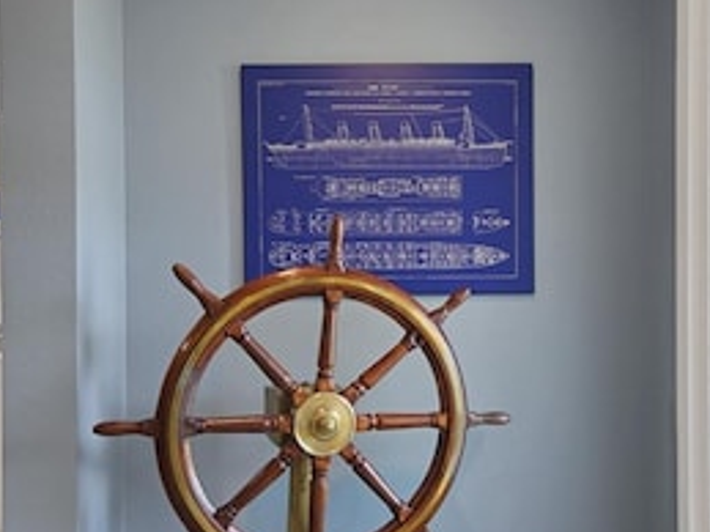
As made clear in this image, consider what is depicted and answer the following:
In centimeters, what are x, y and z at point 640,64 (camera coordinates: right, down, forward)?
(80, -56, 235)

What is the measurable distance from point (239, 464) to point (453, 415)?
0.75 meters

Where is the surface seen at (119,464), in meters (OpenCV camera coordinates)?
(-0.63, 0.55, 2.34)

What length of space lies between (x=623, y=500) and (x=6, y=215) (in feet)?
5.80

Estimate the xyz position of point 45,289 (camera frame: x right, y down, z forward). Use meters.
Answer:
(-0.72, 0.06, 2.05)

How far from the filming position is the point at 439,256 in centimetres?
235

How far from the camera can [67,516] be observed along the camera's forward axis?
80.1 inches

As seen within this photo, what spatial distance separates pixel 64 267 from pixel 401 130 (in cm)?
95

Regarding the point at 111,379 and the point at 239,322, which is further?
the point at 111,379

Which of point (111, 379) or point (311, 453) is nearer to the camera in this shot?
point (311, 453)

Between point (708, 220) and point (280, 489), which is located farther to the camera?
point (280, 489)

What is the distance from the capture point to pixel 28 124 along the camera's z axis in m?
2.07

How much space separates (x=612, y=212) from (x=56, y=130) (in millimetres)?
1446

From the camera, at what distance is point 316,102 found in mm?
2383

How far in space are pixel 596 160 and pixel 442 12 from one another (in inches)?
23.3

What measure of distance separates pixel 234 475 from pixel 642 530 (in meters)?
1.16

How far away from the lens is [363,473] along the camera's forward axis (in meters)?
1.89

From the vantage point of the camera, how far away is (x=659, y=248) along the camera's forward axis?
223cm

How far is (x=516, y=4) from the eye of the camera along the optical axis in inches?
93.9

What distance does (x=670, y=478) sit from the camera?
215 centimetres

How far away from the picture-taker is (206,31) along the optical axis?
242cm
